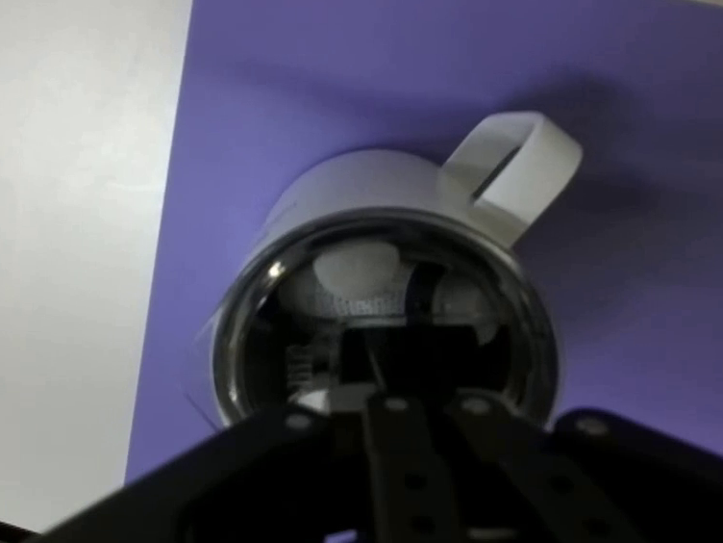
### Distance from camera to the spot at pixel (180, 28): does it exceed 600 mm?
No

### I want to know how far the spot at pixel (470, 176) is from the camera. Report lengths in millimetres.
208

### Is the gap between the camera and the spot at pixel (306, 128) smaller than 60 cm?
Yes

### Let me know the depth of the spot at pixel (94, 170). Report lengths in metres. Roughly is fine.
0.26

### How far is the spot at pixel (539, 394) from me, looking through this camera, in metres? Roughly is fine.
0.18

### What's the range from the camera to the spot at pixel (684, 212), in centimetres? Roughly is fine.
26

